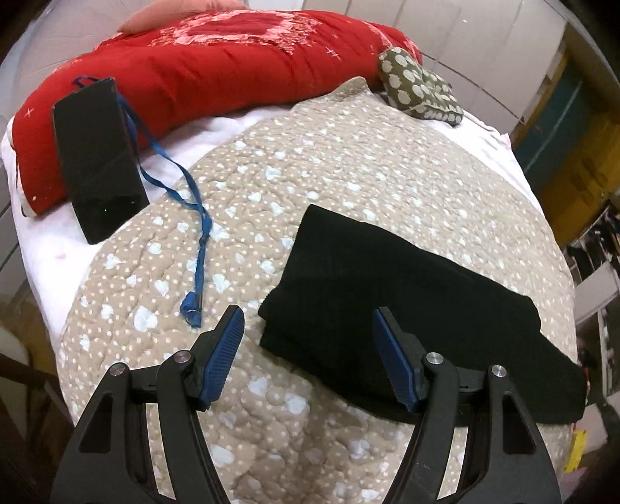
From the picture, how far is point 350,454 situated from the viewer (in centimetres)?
11.7

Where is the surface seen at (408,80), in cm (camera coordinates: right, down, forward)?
(26.2, -44.7, 45.6)

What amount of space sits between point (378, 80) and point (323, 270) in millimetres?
634

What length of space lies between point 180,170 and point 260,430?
25.2cm

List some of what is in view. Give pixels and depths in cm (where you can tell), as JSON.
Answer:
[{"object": "beige dotted bedspread", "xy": [349, 171], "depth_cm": 28.4}, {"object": "blue lanyard", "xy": [200, 266], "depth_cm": 16.4}, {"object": "black pants", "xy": [403, 295]}, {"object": "black phone-like box", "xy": [97, 155]}, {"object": "dotted cushion", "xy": [419, 89], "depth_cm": 46.2}, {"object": "red quilt", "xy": [217, 70], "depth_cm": 22.2}]

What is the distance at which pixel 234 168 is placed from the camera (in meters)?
0.235

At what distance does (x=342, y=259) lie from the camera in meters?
0.166

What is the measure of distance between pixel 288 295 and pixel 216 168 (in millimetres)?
163

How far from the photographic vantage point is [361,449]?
12.0 centimetres

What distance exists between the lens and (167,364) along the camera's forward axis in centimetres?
6.6

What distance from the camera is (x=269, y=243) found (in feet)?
0.660

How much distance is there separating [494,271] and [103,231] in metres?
0.461

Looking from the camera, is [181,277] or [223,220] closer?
[181,277]

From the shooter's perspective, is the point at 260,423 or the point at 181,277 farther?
the point at 181,277

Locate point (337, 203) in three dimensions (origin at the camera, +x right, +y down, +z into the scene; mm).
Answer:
(31, -51, 240)

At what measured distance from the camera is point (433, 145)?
1.361ft

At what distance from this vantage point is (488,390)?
0.172 feet

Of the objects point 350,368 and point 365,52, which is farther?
point 365,52
